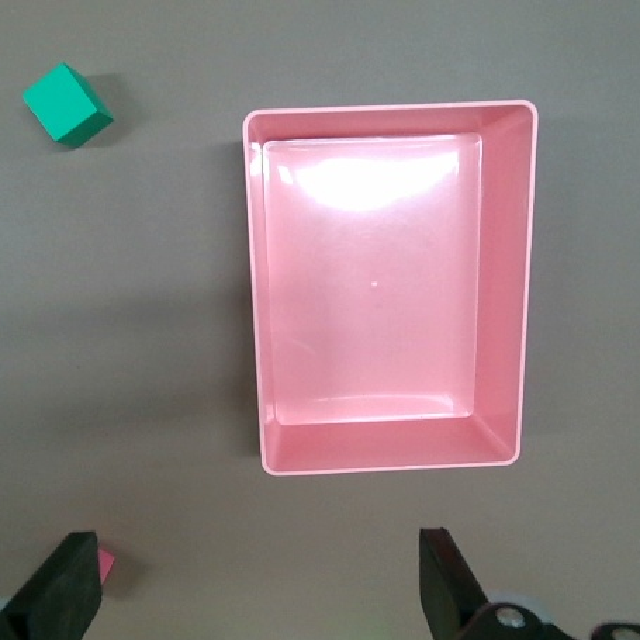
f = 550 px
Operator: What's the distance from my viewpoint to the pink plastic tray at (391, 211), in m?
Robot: 0.551 m
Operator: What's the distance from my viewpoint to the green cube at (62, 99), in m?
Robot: 0.478 m
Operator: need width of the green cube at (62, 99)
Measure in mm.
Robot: 54 mm
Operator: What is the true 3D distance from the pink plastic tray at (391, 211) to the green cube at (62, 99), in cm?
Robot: 32.3 cm
